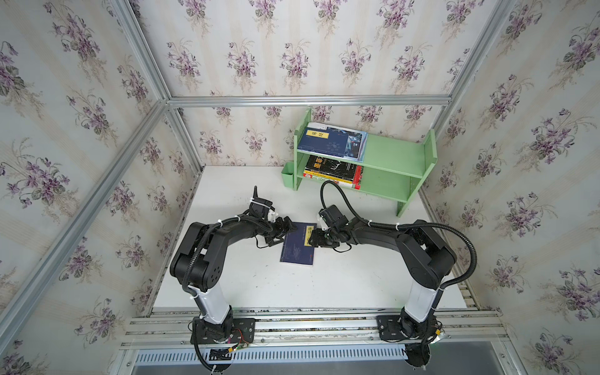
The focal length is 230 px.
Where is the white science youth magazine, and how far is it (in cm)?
(355, 144), 93.8 cm
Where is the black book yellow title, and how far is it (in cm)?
(324, 165), 99.7 cm
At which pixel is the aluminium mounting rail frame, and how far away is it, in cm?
(482, 328), 76.0 cm
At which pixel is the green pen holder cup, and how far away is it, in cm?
(287, 175), 107.7 cm
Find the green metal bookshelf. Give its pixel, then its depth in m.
(388, 167), 0.852 m
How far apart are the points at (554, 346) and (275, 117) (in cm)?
121.5
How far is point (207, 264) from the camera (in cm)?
48.1
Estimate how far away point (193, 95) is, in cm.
101.3
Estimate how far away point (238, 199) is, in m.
1.10
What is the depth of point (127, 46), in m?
0.77
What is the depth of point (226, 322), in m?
0.65
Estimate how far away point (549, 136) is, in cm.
63.7
